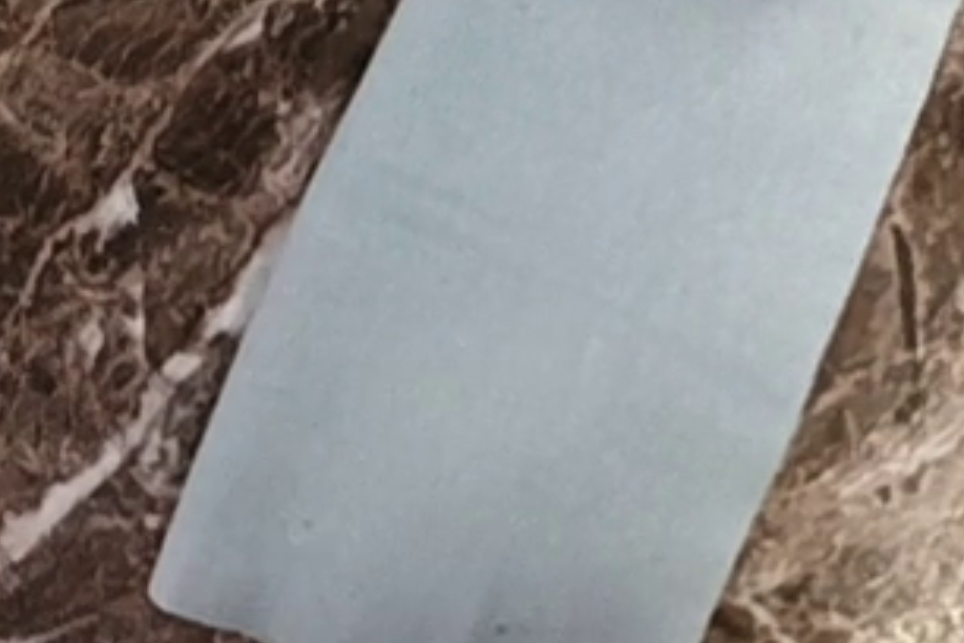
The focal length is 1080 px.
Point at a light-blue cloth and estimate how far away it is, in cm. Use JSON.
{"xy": [518, 392], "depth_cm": 14.2}
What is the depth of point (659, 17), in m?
0.145
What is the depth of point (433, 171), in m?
0.145
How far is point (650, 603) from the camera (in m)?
0.141
